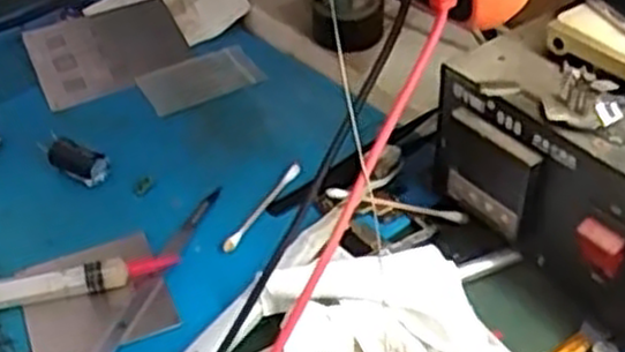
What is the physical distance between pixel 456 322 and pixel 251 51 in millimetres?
252

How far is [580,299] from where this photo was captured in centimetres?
38.8

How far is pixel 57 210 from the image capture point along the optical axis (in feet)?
1.486

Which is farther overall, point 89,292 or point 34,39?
point 34,39

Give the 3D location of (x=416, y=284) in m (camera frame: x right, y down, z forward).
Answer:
(0.047, 0.049, 0.388)

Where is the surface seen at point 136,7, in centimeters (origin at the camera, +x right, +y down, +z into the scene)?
(-12.6, -12.1, 60.2)

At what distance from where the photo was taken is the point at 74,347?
381 mm

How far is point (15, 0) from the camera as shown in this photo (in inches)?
25.16

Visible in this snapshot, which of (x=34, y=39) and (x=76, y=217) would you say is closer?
(x=76, y=217)

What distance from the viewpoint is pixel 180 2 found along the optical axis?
1.974ft

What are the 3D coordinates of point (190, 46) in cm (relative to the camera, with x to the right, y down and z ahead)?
(-8.3, -8.8, 57.6)

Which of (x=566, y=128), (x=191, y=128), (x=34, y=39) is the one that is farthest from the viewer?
(x=34, y=39)

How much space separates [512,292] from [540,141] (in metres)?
0.084

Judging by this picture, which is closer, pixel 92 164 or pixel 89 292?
pixel 89 292

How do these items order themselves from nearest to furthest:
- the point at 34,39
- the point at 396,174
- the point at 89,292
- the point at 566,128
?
the point at 566,128
the point at 89,292
the point at 396,174
the point at 34,39

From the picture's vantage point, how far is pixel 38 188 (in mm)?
466

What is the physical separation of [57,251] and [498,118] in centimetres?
22.9

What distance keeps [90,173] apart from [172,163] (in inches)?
1.79

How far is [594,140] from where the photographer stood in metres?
0.344

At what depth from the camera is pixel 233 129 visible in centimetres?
48.6

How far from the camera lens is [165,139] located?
1.599ft

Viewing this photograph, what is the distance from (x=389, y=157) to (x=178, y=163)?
0.118m
